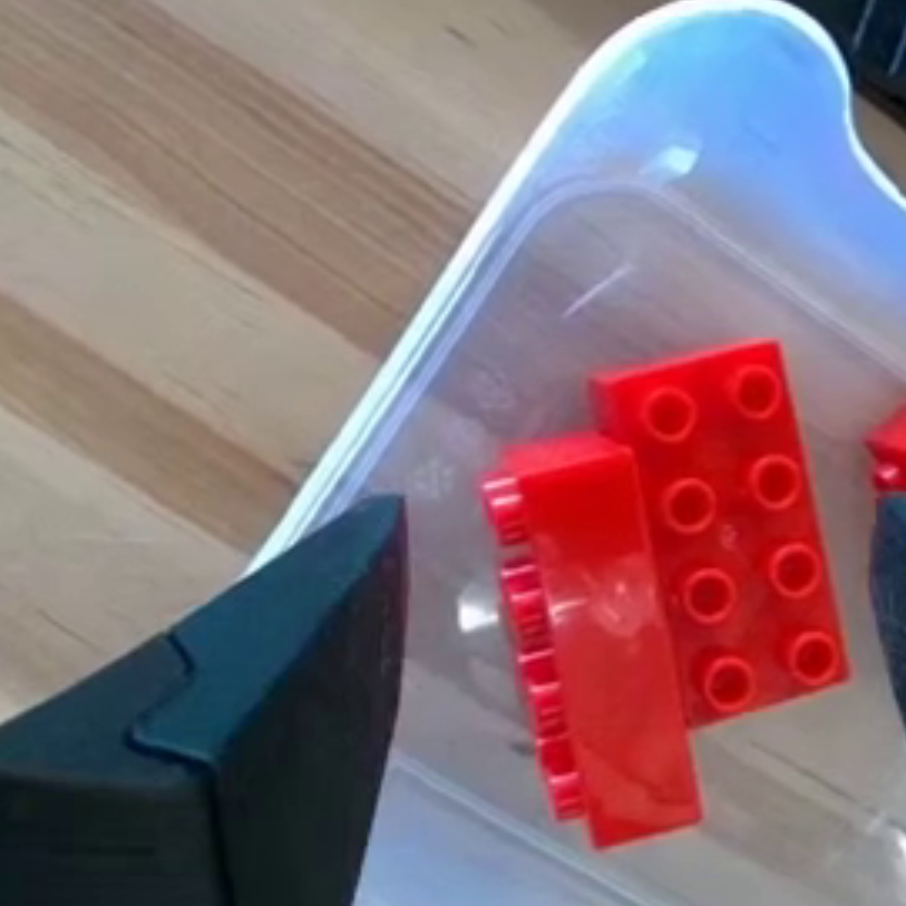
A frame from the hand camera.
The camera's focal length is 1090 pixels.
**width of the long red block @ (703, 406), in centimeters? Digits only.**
2.9

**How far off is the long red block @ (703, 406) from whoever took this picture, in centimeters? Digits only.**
18.8

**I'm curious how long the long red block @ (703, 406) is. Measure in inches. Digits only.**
2.4

